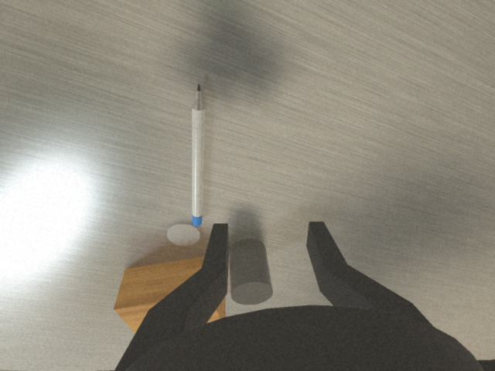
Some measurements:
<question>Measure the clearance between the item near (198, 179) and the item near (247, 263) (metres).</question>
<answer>About 0.04 meters</answer>
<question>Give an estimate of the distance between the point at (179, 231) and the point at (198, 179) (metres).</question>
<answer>About 0.06 meters</answer>
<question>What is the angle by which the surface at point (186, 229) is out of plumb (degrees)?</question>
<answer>About 89°</answer>
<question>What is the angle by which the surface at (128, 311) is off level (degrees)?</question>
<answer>About 1°</answer>
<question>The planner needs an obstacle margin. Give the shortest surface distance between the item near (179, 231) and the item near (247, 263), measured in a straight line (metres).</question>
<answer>About 0.03 meters</answer>
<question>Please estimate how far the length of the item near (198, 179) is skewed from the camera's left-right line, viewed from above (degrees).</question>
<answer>About 83°</answer>
